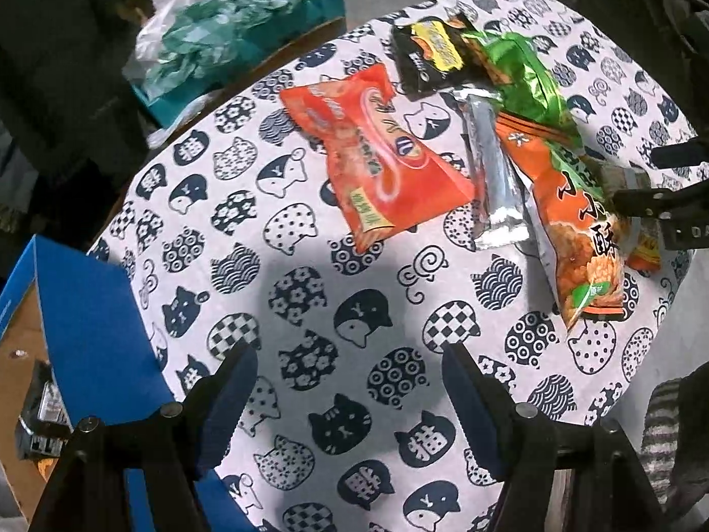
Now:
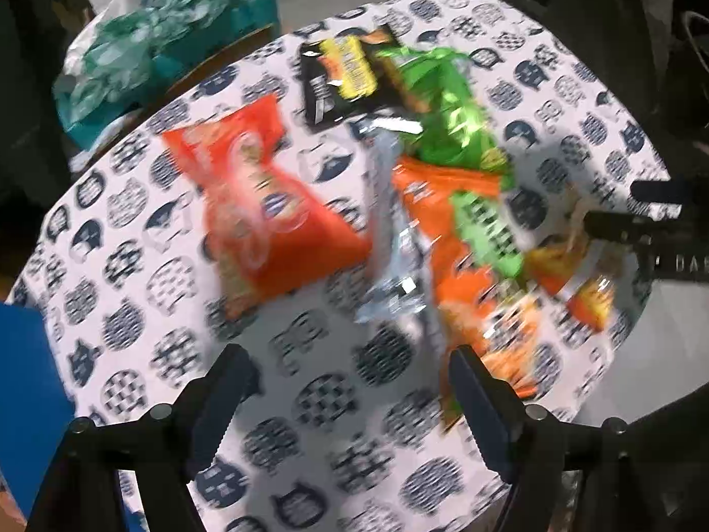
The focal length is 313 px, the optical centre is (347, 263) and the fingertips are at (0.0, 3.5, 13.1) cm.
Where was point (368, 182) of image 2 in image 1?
[468, 139]
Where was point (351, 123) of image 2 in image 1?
[444, 93]
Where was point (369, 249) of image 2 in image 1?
[477, 193]
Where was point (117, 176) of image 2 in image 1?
[222, 134]
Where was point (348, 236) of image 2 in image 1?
[461, 180]
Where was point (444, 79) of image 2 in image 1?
[522, 55]
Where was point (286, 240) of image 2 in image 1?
[415, 177]
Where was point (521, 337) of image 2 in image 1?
[614, 246]
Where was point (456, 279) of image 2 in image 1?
[560, 201]
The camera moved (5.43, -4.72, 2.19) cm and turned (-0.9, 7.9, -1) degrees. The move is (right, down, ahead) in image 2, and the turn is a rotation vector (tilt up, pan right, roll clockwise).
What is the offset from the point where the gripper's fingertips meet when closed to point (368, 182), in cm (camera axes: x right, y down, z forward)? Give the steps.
Match in image 1: (468, 139)
Lens distortion: too large to triangulate
Depth by eye ≈ 22.6 cm
Right of the camera ≈ 1.5 cm
Down from the camera ≈ -6.0 cm
From the fingertips = (right, down, depth) - fingertips = (1.5, -6.0, 22.6) - (0.0, 3.5, 13.1) = (1.5, -9.5, 9.5) cm
Between the fingers? no
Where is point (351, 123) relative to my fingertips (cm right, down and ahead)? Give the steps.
Match in image 1: (444, 93)
Lens distortion: too large to triangulate
Depth by eye ≈ 23.7 cm
Right of the camera ≈ 0.4 cm
Down from the camera ≈ -11.4 cm
From the fingertips = (right, down, depth) - fingertips = (0.4, -11.4, 23.7) - (0.0, 3.5, 13.1) = (0.4, -14.9, 10.6) cm
Between the fingers? no
